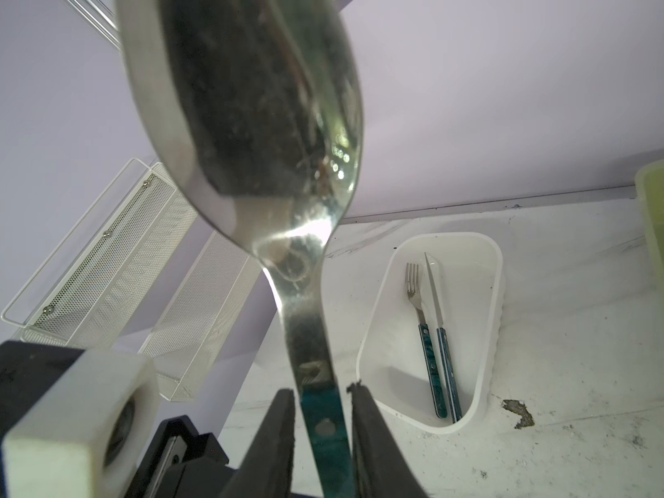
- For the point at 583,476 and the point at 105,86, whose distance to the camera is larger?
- the point at 105,86
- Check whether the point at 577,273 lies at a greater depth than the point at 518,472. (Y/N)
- Y
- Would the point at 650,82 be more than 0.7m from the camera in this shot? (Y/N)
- N
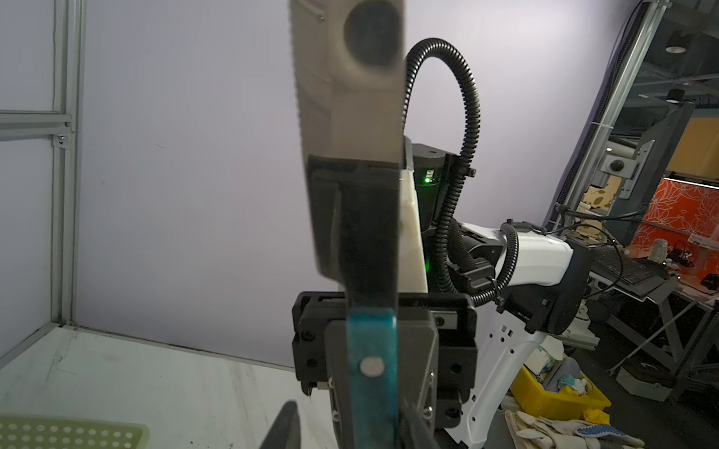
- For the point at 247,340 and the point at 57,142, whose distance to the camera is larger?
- the point at 247,340
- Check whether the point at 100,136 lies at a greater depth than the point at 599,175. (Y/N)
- N
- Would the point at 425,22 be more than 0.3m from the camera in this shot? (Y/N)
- Y
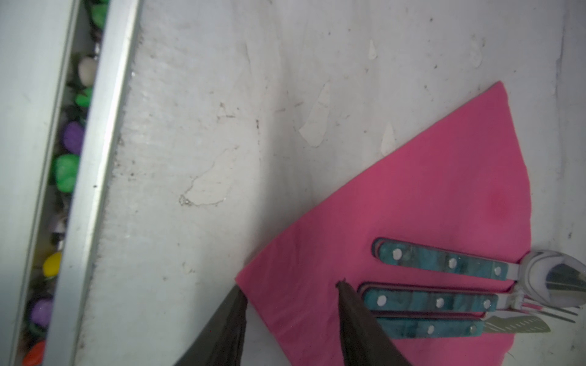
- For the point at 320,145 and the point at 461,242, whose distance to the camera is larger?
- the point at 461,242
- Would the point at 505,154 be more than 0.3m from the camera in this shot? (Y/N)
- N
